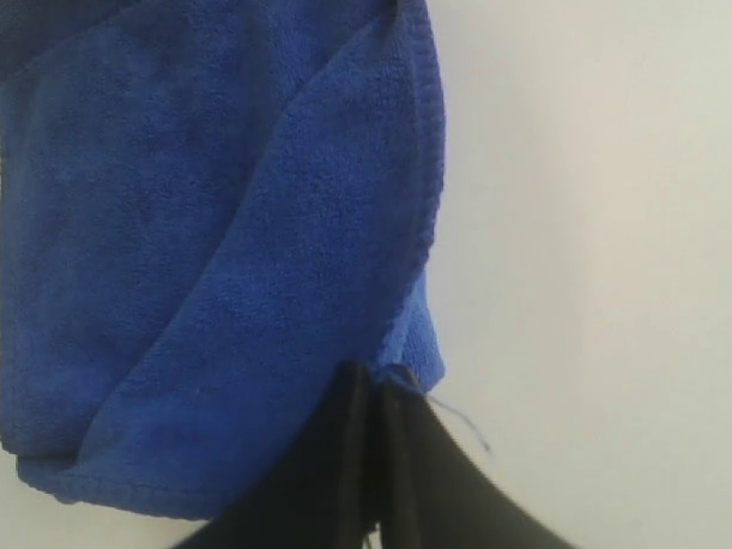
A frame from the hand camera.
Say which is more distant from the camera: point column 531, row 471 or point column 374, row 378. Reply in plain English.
Point column 531, row 471.
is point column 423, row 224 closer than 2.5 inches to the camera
no
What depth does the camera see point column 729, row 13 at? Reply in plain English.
7.1 inches or so.
